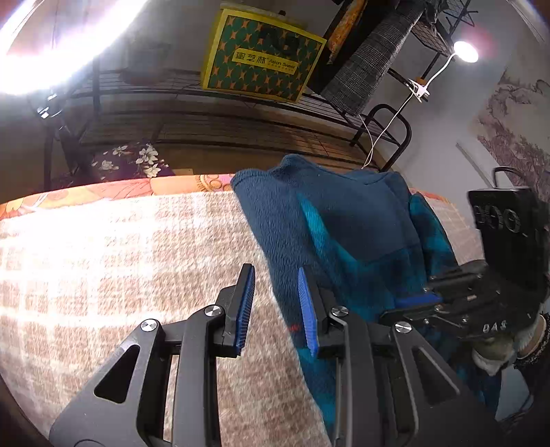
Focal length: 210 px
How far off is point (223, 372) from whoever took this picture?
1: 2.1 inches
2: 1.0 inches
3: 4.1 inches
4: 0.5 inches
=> 3
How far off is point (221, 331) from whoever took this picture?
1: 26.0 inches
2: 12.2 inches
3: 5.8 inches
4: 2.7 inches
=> 4
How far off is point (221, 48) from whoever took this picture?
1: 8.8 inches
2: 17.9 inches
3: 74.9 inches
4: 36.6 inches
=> 2
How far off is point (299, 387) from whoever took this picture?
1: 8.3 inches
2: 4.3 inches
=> 2
